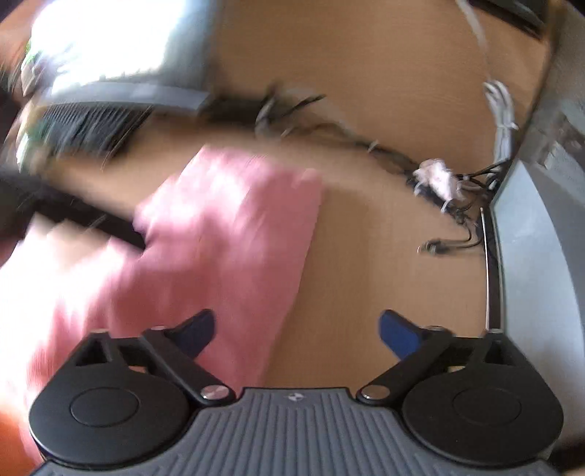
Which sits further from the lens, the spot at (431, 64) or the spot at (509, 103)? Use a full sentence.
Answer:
As for the spot at (509, 103) and the spot at (431, 64), the farther away is the spot at (431, 64).
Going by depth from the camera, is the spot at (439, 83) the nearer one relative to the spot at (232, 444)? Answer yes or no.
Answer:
No.
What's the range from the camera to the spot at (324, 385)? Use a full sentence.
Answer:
The z-distance from the camera to the spot at (324, 385) is 0.184 m.
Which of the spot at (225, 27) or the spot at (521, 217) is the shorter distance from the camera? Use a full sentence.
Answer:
Of the spot at (225, 27) and the spot at (521, 217), the lower depth value goes to the spot at (521, 217).
